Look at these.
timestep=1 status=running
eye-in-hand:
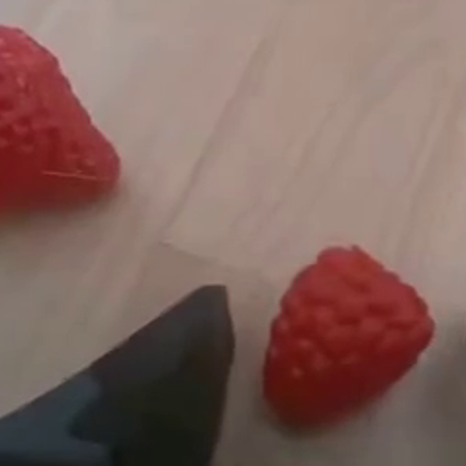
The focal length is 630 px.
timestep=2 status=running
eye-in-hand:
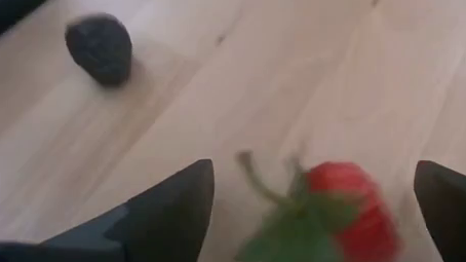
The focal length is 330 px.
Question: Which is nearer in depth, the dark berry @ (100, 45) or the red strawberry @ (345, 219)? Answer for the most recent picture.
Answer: The red strawberry sits closer.

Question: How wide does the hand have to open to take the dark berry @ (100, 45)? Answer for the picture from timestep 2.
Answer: I'd put it at 0.022 m.

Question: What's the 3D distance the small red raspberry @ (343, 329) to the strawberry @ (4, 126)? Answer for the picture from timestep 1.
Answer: My estimate is 0.064 m.

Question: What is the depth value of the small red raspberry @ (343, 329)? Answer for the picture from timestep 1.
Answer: Maybe 0.096 m.

